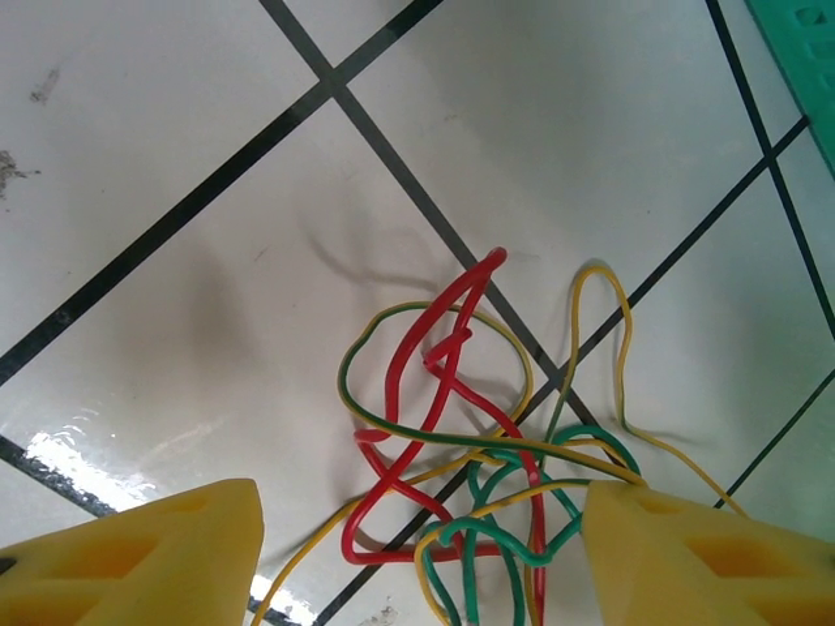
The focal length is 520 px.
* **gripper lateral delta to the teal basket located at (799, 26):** 9.9 centimetres right
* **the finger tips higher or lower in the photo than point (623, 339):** lower
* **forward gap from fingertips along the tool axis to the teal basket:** 8.7 centimetres
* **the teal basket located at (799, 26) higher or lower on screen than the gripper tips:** higher
